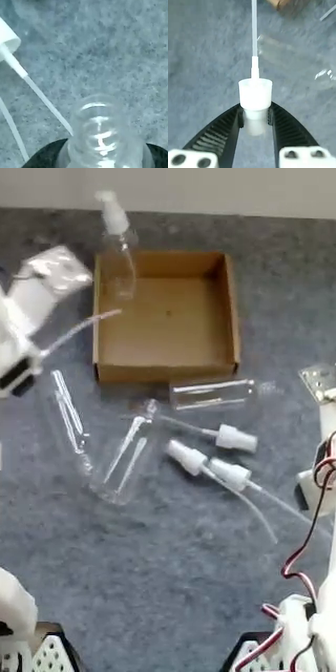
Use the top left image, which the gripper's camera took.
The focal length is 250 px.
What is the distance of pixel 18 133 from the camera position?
6.63 inches

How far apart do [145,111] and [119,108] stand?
0.68 inches

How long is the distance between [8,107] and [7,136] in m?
0.019

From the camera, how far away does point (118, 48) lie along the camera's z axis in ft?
0.505

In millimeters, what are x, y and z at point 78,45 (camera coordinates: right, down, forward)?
(-3, -23, 155)

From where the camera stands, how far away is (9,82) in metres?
0.161

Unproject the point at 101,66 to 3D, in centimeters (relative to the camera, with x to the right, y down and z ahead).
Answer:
(1.1, -1.1, 15.7)

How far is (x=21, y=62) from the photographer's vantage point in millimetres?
159

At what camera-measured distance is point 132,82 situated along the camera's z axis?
158mm

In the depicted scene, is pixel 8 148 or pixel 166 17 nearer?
pixel 166 17

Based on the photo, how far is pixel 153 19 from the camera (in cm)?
14.9

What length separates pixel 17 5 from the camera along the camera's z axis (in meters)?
0.152

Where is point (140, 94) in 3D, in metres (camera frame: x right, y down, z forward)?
(0.036, 0.007, 0.159)

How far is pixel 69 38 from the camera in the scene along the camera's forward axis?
0.506 feet

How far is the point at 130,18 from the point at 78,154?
8.4 cm

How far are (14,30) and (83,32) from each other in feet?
0.128

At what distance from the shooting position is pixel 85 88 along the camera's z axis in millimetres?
160

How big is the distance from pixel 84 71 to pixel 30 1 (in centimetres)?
4.9

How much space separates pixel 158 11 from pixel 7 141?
124 mm
